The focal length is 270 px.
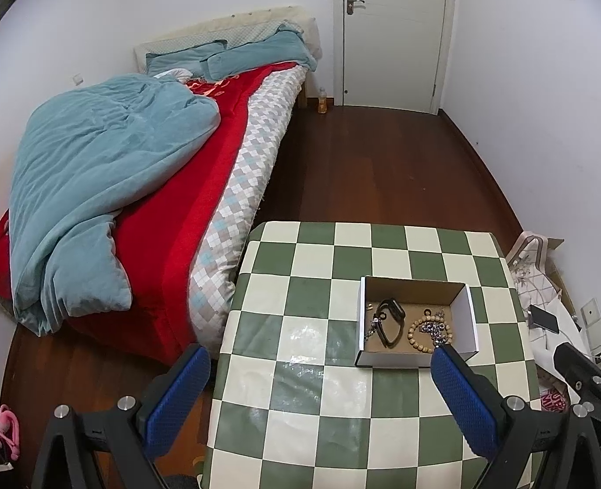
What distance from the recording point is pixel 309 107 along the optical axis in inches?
84.35

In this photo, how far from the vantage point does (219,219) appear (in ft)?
1.915

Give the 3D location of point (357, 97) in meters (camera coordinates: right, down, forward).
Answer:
(0.466, -1.285, 2.052)

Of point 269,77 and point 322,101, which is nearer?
point 269,77

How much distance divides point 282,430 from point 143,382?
2.434ft

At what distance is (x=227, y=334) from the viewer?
42.8 centimetres

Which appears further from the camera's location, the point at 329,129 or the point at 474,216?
the point at 329,129

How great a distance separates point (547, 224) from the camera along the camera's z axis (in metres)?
0.806

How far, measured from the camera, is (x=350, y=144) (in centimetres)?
166.3

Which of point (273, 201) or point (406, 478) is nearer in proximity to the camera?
point (406, 478)

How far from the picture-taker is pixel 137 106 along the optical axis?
2.454 ft

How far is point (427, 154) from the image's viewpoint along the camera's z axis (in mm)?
1571

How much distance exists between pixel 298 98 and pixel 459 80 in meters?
1.334

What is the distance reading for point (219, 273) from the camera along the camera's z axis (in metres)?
0.511

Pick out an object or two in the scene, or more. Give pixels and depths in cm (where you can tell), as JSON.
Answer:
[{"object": "small open cardboard box", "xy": [464, 320], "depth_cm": 36.0}, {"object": "green-and-white checkered table", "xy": [317, 413], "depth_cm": 33.5}, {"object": "wooden bead bracelet", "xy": [420, 334]}, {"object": "black band", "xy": [392, 327]}, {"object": "bed", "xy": [163, 215], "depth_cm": 55.9}]

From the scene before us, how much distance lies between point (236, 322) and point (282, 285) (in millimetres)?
107

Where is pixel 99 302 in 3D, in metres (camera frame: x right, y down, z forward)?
(-0.384, 0.098, 0.399)

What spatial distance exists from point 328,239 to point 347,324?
0.613 feet
